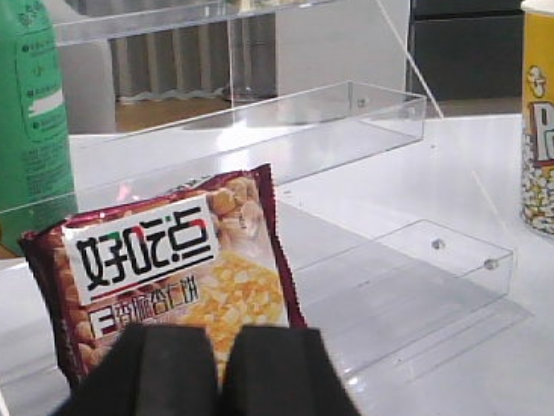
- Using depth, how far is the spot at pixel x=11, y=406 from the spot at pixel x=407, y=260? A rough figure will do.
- approx. 311 millimeters
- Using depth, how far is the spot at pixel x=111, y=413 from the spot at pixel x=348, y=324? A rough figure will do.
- approx. 421 millimeters
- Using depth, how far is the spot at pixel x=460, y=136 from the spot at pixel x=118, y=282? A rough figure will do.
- approx. 606 millimeters
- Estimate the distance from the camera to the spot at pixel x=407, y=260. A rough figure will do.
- approx. 585 millimeters
